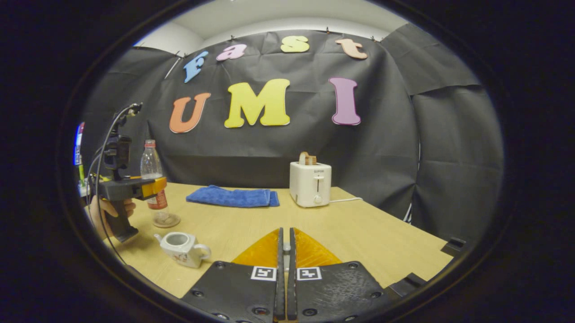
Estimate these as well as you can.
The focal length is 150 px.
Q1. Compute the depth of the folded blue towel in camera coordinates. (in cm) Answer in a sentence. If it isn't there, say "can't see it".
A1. It's 51.7cm away.

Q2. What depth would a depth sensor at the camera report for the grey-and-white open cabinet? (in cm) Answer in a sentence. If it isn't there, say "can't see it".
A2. can't see it

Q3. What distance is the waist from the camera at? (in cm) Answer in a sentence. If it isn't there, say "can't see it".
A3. can't see it

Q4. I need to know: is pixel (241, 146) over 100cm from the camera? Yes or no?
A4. no

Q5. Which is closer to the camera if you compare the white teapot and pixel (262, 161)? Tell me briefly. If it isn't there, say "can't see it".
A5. The white teapot.

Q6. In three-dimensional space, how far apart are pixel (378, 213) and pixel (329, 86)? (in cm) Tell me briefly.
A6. About 71.7cm, straight-line.

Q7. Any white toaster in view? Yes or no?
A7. yes

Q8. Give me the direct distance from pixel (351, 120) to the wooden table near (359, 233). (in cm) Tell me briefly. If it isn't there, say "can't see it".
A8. Around 58.0cm, point to point.

